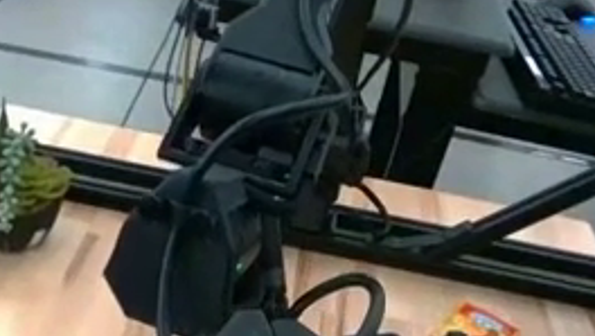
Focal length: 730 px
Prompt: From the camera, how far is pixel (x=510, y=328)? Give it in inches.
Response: about 29.1 in

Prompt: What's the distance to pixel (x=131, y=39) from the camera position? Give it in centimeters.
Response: about 333.6 cm

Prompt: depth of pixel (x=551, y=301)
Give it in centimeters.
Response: about 80.1 cm

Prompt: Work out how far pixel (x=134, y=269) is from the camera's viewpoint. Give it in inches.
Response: about 13.5 in

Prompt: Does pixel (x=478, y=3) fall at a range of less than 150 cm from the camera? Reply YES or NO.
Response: YES

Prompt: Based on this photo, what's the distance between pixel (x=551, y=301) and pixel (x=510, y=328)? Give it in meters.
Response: about 0.086 m

